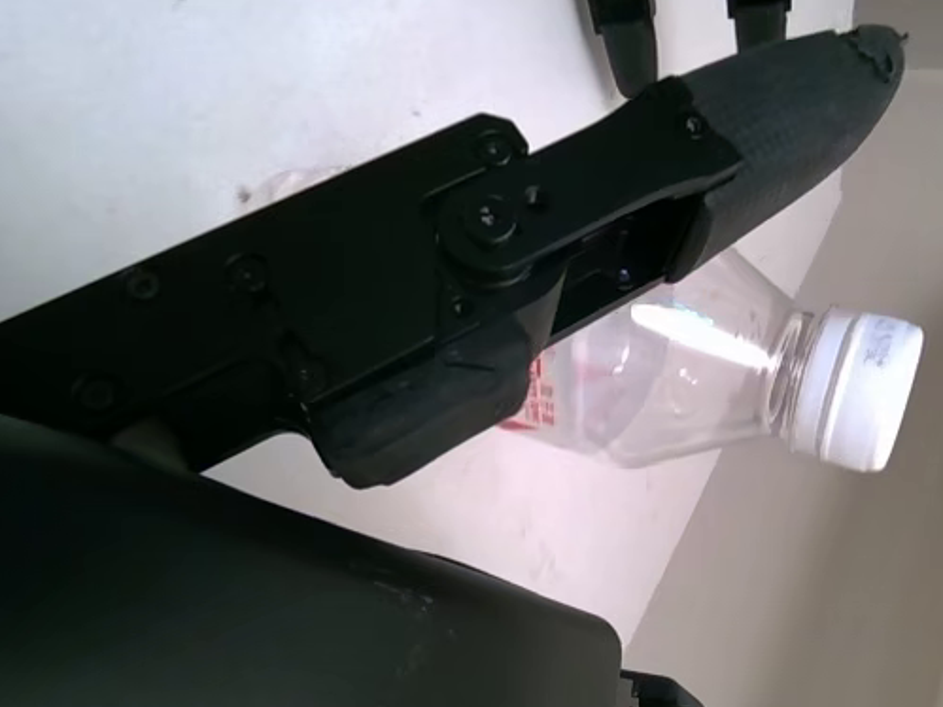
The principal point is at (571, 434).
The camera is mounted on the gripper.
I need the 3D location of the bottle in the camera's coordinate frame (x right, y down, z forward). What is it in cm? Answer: (2.9, -1.5, 15.2)
